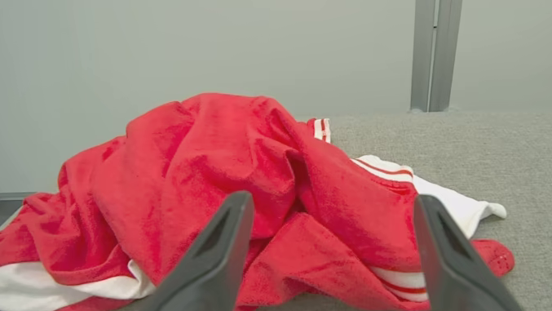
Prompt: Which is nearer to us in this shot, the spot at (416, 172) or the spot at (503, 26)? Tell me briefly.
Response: Going with the spot at (416, 172).

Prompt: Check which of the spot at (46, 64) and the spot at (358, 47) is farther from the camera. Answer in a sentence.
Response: That would be the spot at (46, 64).

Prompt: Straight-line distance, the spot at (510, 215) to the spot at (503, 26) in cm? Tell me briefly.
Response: Roughly 51.9 cm in a straight line.

